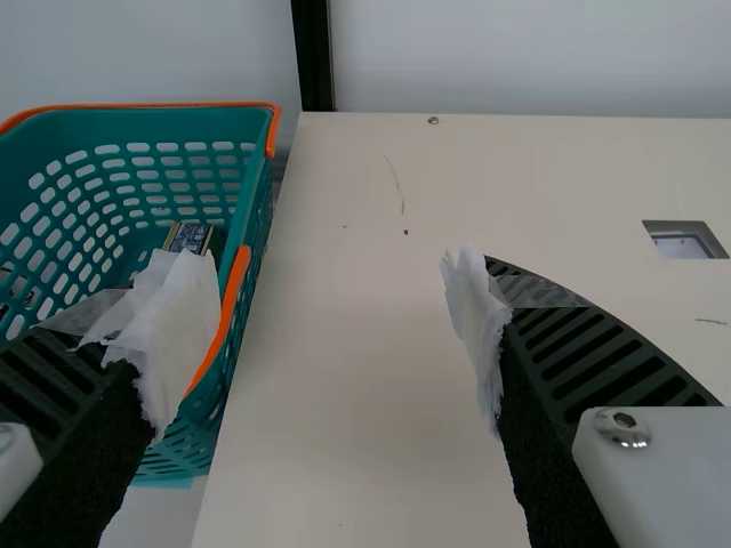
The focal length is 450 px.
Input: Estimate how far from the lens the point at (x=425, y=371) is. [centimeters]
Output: 33.0 cm
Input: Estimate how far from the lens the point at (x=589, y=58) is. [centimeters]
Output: 56.8 cm
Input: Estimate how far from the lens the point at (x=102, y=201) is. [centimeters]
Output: 54.7 cm
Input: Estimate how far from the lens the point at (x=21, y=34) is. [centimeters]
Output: 57.7 cm
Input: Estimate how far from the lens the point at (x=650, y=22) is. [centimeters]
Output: 53.7 cm
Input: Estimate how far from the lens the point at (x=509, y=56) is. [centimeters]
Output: 57.0 cm
